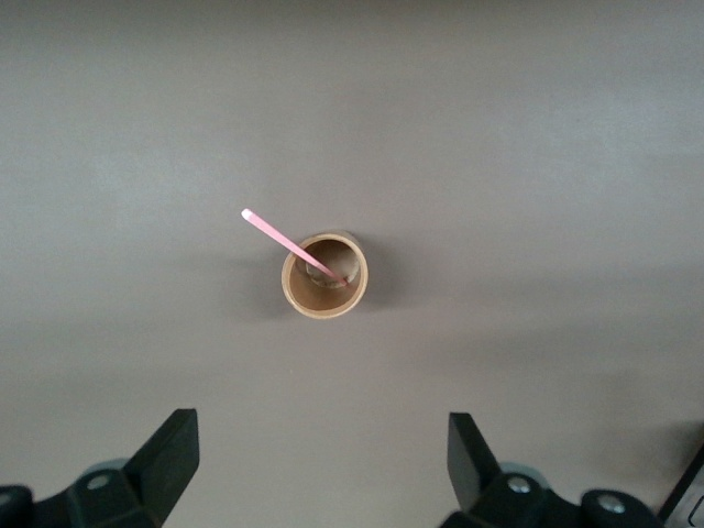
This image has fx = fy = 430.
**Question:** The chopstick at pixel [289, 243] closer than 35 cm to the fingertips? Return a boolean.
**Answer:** True

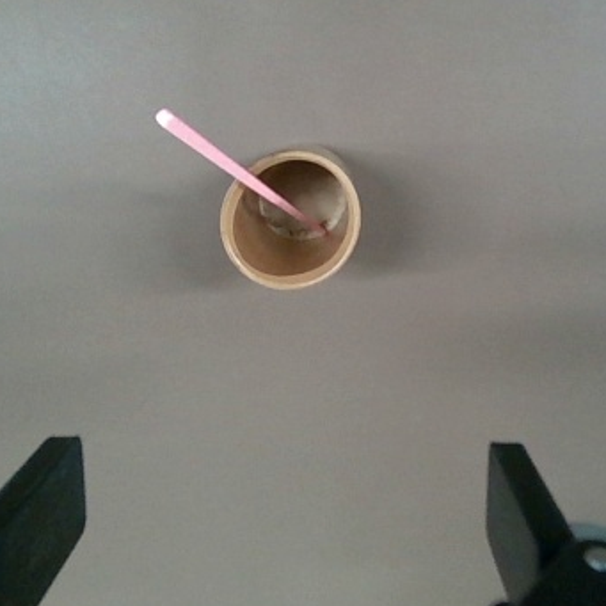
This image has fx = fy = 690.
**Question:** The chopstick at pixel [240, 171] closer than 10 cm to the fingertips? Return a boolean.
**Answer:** False

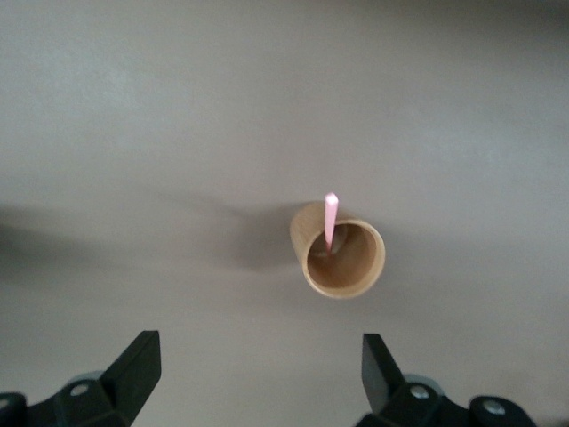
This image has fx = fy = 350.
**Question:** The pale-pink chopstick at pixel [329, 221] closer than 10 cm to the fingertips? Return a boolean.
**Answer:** False

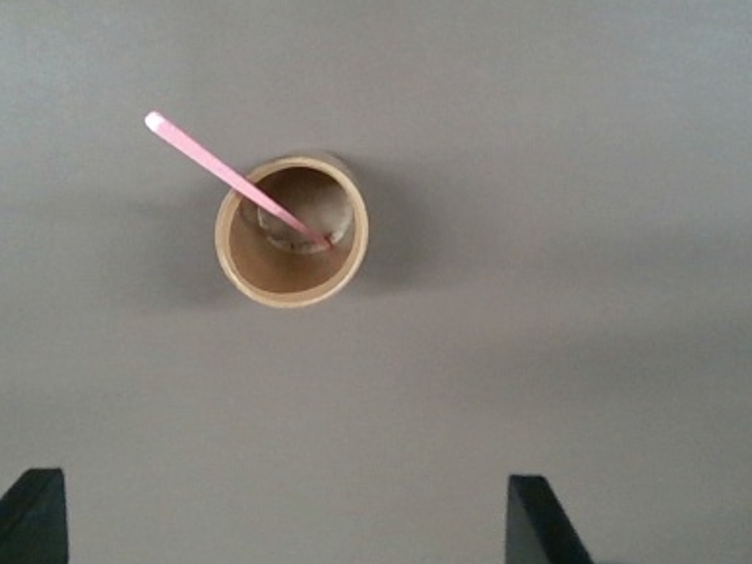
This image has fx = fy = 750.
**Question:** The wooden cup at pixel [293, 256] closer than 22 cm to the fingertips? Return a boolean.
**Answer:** False

